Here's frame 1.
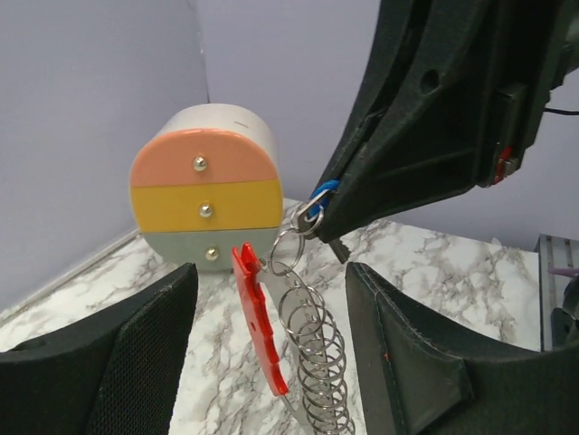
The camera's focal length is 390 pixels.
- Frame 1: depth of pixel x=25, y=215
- 24.4 inches
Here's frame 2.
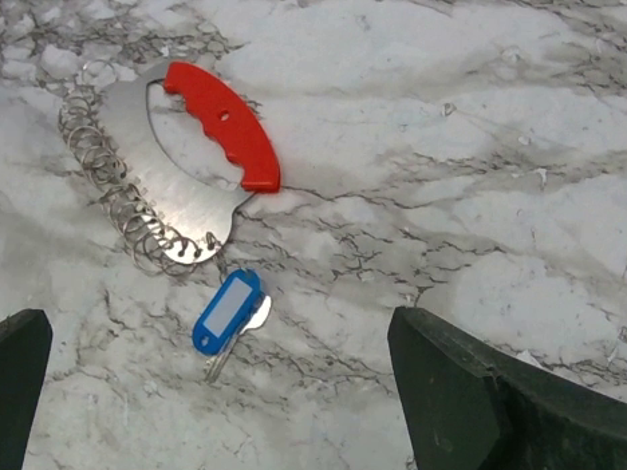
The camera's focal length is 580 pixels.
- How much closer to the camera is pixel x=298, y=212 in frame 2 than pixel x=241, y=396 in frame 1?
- 6.1 inches
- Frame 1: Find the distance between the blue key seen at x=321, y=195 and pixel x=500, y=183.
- 26.1 inches
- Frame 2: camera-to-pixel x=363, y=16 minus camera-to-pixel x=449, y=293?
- 2.8 inches
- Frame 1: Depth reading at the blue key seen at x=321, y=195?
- 7.0 inches
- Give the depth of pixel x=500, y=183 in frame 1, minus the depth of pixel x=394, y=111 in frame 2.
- 15.8 inches
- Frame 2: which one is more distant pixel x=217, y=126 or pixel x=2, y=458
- Pixel x=217, y=126
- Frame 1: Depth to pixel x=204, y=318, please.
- 22.9 inches
